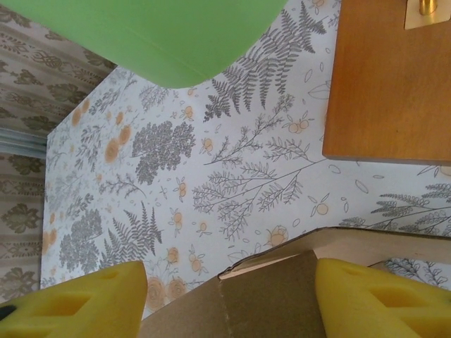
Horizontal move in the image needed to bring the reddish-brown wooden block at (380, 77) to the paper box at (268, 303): left.
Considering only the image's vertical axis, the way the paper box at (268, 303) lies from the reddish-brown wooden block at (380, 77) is down.
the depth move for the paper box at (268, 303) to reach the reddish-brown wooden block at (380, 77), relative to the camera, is farther
